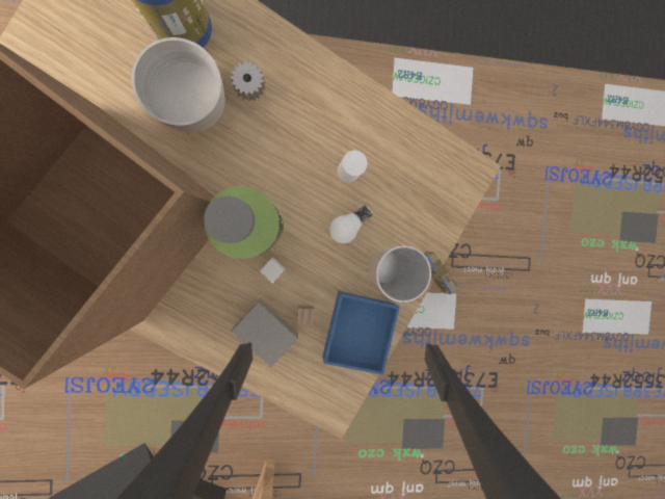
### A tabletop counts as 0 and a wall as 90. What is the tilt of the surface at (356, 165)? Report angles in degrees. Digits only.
0

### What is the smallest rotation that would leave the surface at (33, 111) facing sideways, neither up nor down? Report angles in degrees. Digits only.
0

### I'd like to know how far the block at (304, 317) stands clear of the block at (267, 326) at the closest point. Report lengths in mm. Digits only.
10

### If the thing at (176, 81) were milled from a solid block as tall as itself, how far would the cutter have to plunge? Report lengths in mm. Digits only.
32

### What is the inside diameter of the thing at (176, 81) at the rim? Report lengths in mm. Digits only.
78

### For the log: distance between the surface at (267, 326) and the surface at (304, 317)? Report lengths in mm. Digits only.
42

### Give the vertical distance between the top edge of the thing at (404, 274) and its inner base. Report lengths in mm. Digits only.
68

